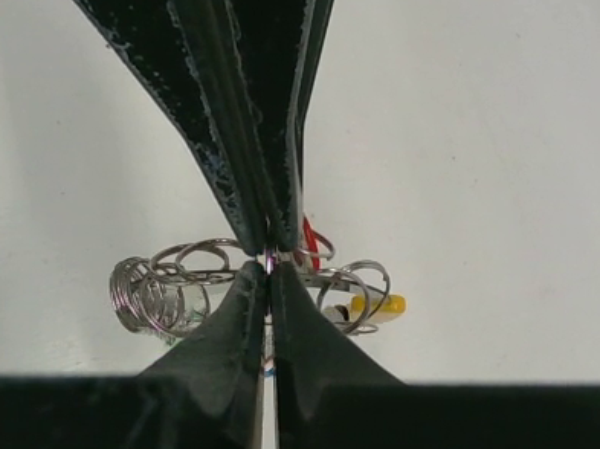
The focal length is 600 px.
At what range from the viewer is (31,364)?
0.35 meters

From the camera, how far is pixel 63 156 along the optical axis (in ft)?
1.28

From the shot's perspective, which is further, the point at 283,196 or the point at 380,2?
the point at 380,2

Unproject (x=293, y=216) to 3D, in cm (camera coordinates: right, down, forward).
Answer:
(-0.1, -0.2, 12.7)

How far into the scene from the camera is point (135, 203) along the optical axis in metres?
0.40

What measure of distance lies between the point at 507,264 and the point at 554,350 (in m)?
0.08

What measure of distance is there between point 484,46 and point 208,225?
326 millimetres

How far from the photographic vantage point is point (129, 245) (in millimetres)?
391

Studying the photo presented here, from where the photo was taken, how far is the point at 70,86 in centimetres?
40.7

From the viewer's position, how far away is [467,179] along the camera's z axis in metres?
0.51

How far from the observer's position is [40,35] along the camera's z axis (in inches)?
16.10

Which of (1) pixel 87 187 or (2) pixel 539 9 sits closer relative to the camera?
(1) pixel 87 187

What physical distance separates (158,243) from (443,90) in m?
0.29

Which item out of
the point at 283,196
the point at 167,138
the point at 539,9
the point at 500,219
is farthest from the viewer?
the point at 539,9

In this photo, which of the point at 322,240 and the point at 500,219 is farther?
the point at 500,219

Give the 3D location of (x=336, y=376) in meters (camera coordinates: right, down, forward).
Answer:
(0.005, 0.020, 0.081)

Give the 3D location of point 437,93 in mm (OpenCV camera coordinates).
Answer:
(120, -115, 523)

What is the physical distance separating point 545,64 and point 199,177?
0.37 meters

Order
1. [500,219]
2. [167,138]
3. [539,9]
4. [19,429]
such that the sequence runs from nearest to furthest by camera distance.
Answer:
[19,429]
[167,138]
[500,219]
[539,9]

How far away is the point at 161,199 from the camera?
407mm

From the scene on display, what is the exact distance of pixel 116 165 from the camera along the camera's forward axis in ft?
1.32

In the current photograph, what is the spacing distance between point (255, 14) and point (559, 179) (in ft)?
1.69

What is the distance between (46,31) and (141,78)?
0.37 metres
